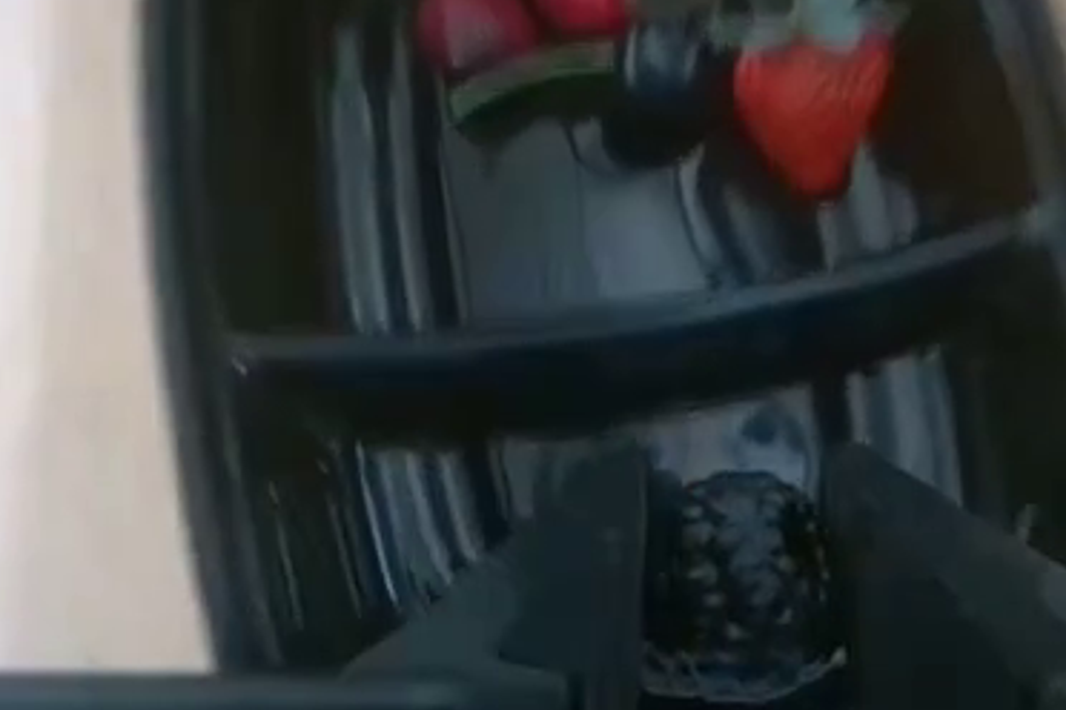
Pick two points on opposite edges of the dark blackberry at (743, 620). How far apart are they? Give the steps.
True size ~ 2.4 cm
Edge pixels: (743, 473), (743, 702)
Apparent size = 702 - 473 = 229 px
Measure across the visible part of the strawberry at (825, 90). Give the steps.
True size ~ 3.3 cm
Edge pixels: (751, 138), (891, 49)
Apparent size = sqrt((891 - 751)**2 + (138 - 49)**2) = 166 px
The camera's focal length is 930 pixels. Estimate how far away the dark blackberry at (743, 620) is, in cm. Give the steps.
Distance from the camera = focal length * true size / apparent size = 930 * 2.4 / 229 = 9.7 cm
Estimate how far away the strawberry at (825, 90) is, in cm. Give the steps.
Distance from the camera = focal length * true size / apparent size = 930 * 3.3 / 166 = 18.5 cm
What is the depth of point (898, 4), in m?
0.188
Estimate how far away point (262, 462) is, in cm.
14.7
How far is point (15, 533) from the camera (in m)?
0.181
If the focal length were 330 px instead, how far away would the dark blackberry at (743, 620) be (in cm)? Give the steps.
Distance from the camera = focal length * true size / apparent size = 330 * 2.4 / 229 = 3.5 cm
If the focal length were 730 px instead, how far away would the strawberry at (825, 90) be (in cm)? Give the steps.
Distance from the camera = focal length * true size / apparent size = 730 * 3.3 / 166 = 14.5 cm
